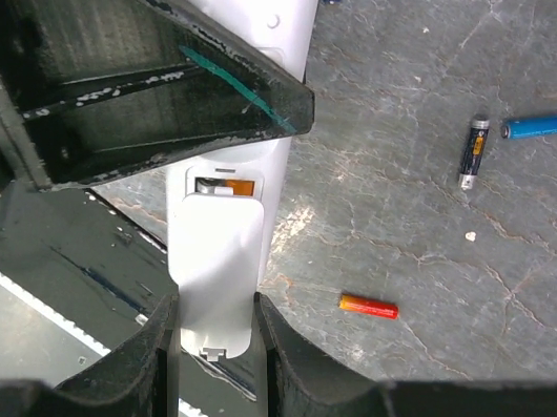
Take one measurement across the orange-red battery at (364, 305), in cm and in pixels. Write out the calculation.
Actual size ≈ 4.3 cm
Edge pixels: (339, 301), (397, 312)
Size in the image = √((397 − 339)² + (312 − 301)²) = 59 px
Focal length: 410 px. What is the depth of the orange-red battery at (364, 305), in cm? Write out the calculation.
Distance from the camera = focal length × actual size / size in the image = 410 × 4.3 / 59 = 29.9 cm
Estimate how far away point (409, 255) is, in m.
0.293
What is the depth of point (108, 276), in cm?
34.1
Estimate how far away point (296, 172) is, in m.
0.283
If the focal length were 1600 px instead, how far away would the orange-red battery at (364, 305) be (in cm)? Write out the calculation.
Distance from the camera = focal length × actual size / size in the image = 1600 × 4.3 / 59 = 116.6 cm
